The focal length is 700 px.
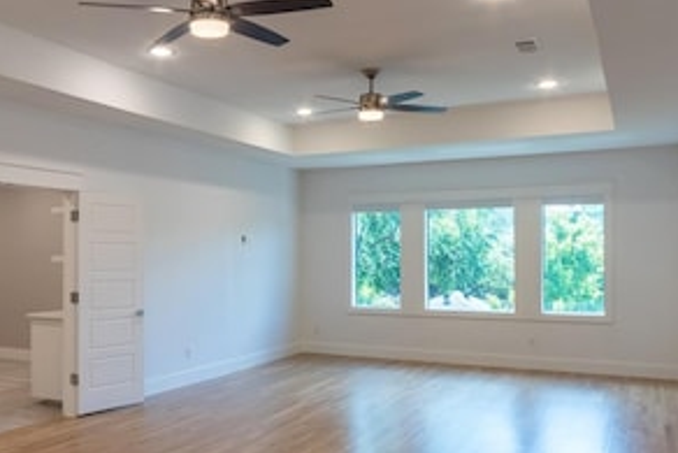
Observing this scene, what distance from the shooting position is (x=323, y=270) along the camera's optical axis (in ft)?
33.8

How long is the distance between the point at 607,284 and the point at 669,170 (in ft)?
4.91

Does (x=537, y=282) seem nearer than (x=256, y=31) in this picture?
No

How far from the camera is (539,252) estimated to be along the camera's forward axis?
9081mm

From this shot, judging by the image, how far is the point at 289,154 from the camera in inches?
347

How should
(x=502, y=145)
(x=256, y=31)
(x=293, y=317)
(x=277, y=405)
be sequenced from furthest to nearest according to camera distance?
1. (x=293, y=317)
2. (x=502, y=145)
3. (x=277, y=405)
4. (x=256, y=31)

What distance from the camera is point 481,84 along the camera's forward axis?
22.8 ft

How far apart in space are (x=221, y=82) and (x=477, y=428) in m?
3.87

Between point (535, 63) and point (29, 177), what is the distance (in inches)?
175

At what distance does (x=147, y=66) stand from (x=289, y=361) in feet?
16.0

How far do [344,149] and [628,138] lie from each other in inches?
124

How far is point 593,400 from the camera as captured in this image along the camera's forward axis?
281 inches

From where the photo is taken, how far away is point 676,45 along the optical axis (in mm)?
4331

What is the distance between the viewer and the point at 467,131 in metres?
8.01

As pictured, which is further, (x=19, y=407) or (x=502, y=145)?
(x=502, y=145)

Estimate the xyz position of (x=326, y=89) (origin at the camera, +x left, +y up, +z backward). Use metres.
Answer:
(0.15, 1.34, -6.90)

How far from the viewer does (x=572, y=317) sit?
29.2 ft

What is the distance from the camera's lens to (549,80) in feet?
22.4

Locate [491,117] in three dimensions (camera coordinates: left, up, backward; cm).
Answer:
(-165, 119, -792)

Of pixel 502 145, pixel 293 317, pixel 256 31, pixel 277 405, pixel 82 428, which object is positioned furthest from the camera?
pixel 293 317

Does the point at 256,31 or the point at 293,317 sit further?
the point at 293,317

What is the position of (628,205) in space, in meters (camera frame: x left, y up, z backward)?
(-3.42, 0.23, -8.71)

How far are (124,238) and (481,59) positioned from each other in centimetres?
364
